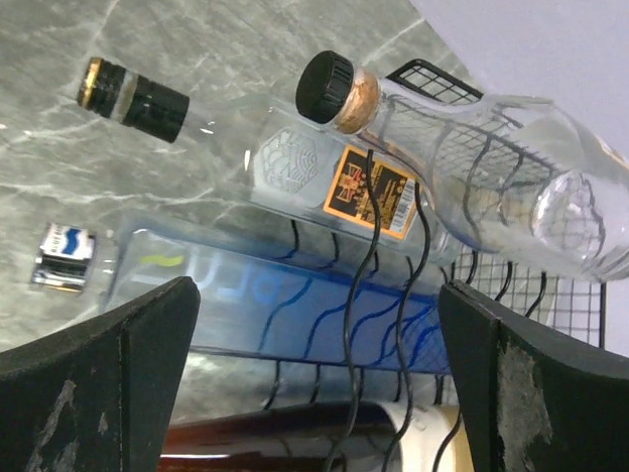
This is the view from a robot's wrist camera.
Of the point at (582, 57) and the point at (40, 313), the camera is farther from the point at (582, 57).
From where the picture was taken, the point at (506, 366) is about 9.0 cm away.
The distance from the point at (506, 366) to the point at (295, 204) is 19.3 cm.
